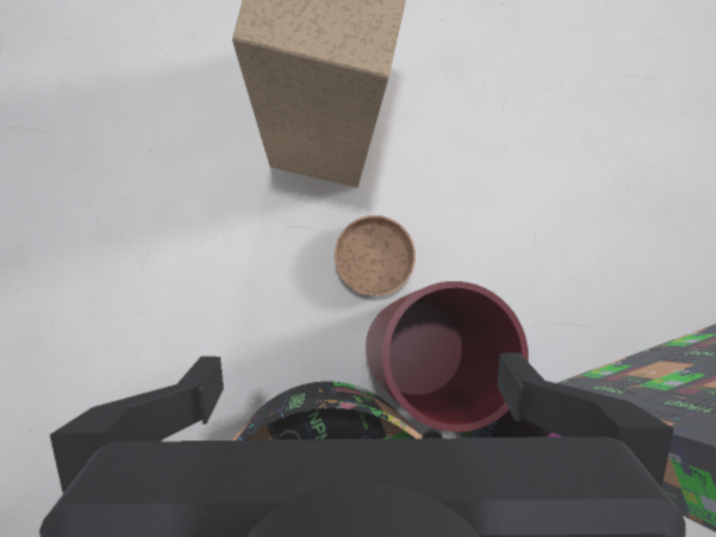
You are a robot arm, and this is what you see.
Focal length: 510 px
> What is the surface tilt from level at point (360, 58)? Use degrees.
~0 deg
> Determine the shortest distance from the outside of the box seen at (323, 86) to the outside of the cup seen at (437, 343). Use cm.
~8 centimeters
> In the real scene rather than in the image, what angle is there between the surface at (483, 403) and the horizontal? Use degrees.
~90 deg
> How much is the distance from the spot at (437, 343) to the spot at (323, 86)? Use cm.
~18 centimeters
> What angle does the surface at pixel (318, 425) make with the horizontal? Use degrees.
~0 deg
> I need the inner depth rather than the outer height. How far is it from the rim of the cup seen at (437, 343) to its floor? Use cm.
~9 centimeters
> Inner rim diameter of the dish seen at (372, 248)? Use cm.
~5 centimeters
